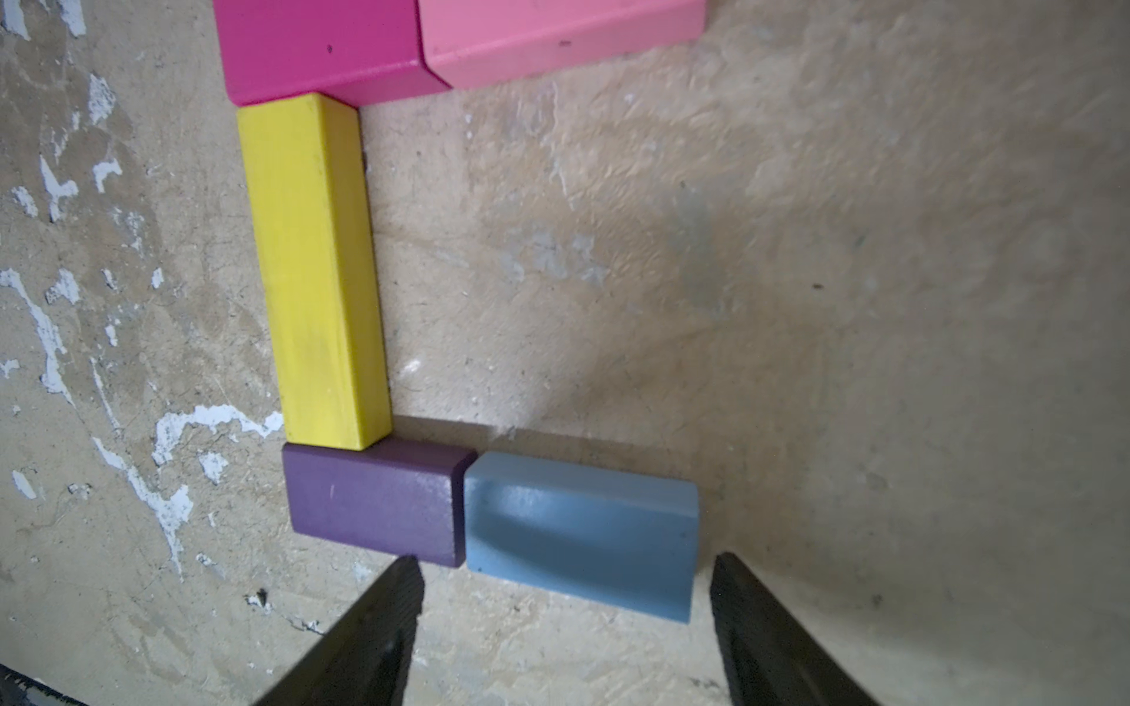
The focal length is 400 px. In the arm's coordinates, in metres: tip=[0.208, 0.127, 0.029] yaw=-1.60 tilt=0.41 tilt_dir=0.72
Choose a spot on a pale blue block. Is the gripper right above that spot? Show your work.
Pale blue block: pixel (578, 530)
Spot straight below the gripper: (573, 556)
Gap right in the picture ≈ 0.002 m
Gap up in the picture ≈ 0.007 m
Picture right, in the arm's axes = (cos(yaw), sin(yaw)) = (cos(-1.60), sin(-1.60)) = (-0.029, -1.000)
Picture up, in the arm's axes = (-sin(yaw), cos(yaw)) = (1.000, -0.029)
Move = gap right × picture right + gap up × picture up = 0.002 × (-0.029, -1.000) + 0.007 × (1.000, -0.029) = (0.007, -0.002) m
Target = tip + move = (0.208, 0.127) + (0.007, -0.002) = (0.215, 0.125) m
Length of the move = √(0.007² + (-0.002)²) = 0.007 m
Lined up (within 0.02 m)? 0.007 < 0.02, so yes
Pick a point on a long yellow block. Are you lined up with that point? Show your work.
Long yellow block: pixel (300, 136)
Spot straight below the gripper: (573, 556)
Gap right in the picture ≈ -0.073 m
Gap up in the picture ≈ 0.099 m
Picture right, in the arm's axes = (cos(yaw), sin(yaw)) = (cos(-1.60), sin(-1.60)) = (-0.029, -1.000)
Picture up, in the arm's axes = (-sin(yaw), cos(yaw)) = (1.000, -0.029)
Move = gap right × picture right + gap up × picture up = -0.073 × (-0.029, -1.000) + 0.099 × (1.000, -0.029) = (0.101, 0.070) m
Target = tip + move = (0.208, 0.127) + (0.101, 0.070) = (0.309, 0.197) m
Length of the move = √(0.101² + 0.070²) = 0.123 m
Lined up (within 0.02 m)? 0.123 ≥ 0.02, so no
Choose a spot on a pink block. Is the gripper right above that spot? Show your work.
Pink block: pixel (343, 50)
Spot straight below the gripper: (573, 556)
Gap right in the picture ≈ -0.056 m
Gap up in the picture ≈ 0.115 m
Picture right, in the arm's axes = (cos(yaw), sin(yaw)) = (cos(-1.60), sin(-1.60)) = (-0.029, -1.000)
Picture up, in the arm's axes = (-sin(yaw), cos(yaw)) = (1.000, -0.029)
Move = gap right × picture right + gap up × picture up = -0.056 × (-0.029, -1.000) + 0.115 × (1.000, -0.029) = (0.117, 0.053) m
Target = tip + move = (0.208, 0.127) + (0.117, 0.053) = (0.325, 0.180) m
Length of the move = √(0.117² + 0.053²) = 0.128 m
Lined up (within 0.02 m)? 0.128 ≥ 0.02, so no
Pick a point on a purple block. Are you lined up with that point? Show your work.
Purple block: pixel (378, 498)
Spot straight below the gripper: (573, 556)
Gap right in the picture ≈ -0.058 m
Gap up in the picture ≈ 0.006 m
Picture right, in the arm's axes = (cos(yaw), sin(yaw)) = (cos(-1.60), sin(-1.60)) = (-0.029, -1.000)
Picture up, in the arm's axes = (-sin(yaw), cos(yaw)) = (1.000, -0.029)
Move = gap right × picture right + gap up × picture up = -0.058 × (-0.029, -1.000) + 0.006 × (1.000, -0.029) = (0.008, 0.058) m
Target = tip + move = (0.208, 0.127) + (0.008, 0.058) = (0.216, 0.185) m
Length of the move = √(0.008² + 0.058²) = 0.059 m
Lined up (within 0.02 m)? 0.059 ≥ 0.02, so no
